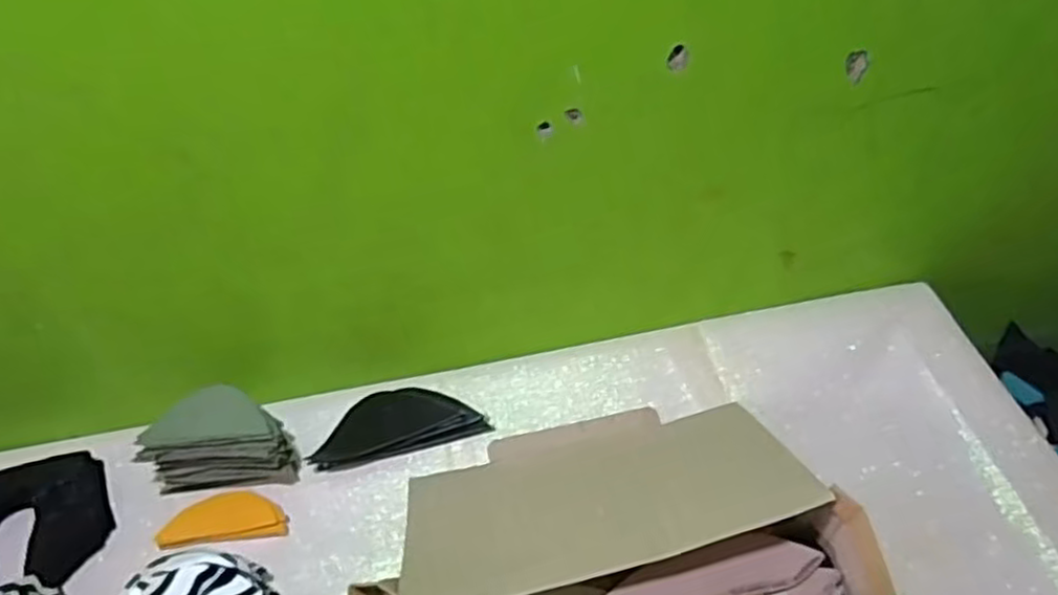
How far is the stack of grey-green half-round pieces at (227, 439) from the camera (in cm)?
68.2
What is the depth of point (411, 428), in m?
0.705
